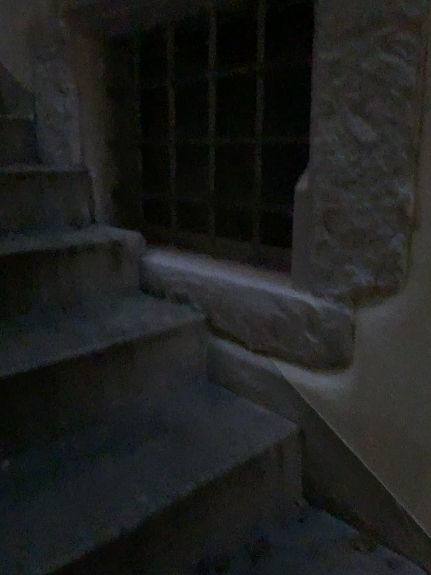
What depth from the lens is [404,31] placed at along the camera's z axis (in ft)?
2.82

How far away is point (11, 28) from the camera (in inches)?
74.2

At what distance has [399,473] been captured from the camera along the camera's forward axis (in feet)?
3.27

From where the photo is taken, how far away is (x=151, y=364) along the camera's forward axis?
1268 mm

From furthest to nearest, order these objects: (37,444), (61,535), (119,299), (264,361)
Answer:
(119,299) → (264,361) → (37,444) → (61,535)

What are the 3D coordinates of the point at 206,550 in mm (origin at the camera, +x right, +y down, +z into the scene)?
(-17, 508, 1013)

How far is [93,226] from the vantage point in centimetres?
154

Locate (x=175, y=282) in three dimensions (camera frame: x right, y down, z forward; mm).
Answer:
(-111, -15, 1437)

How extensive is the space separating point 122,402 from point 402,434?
62 cm

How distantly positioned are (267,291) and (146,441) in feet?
1.37

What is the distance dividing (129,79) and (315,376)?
1175 millimetres

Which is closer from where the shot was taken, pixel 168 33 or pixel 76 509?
pixel 76 509

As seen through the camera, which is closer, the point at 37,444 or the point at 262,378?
the point at 37,444

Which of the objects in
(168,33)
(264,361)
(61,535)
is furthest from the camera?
(168,33)

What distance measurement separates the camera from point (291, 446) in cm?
118

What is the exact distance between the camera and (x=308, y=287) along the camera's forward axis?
1.13m

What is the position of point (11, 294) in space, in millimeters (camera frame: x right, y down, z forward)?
(-520, 17, 1324)

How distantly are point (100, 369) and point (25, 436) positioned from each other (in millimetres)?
209

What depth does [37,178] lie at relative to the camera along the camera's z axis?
1.65 metres

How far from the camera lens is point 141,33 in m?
1.60

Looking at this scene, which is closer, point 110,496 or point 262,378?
point 110,496

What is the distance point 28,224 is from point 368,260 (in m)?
1.09

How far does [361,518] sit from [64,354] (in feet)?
2.33
